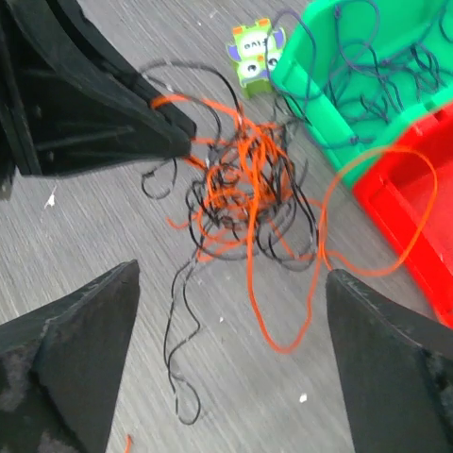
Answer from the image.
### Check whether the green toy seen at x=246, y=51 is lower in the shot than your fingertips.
Nope

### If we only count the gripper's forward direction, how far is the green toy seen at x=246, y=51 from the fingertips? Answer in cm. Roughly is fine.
~27 cm

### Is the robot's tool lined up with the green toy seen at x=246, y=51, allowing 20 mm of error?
Nope

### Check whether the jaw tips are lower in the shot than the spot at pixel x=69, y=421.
Nope

